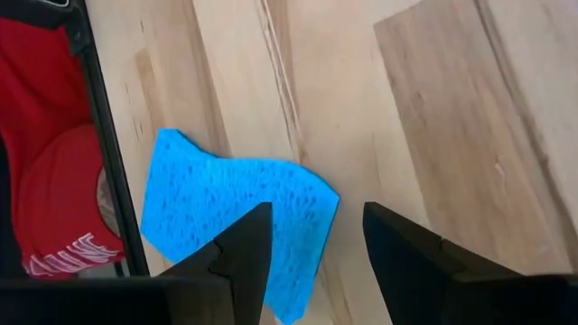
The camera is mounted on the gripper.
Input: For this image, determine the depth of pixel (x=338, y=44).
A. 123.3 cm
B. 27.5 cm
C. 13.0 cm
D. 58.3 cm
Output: C
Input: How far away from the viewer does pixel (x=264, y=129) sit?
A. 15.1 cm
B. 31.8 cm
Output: A
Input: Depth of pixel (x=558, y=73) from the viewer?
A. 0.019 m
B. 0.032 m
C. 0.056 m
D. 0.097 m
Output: D
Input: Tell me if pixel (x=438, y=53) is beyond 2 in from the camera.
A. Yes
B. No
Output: A
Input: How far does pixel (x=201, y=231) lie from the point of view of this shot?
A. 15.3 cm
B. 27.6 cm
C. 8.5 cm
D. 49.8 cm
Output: A
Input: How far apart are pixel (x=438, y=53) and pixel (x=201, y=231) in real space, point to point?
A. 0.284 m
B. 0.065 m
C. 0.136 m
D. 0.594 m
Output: C
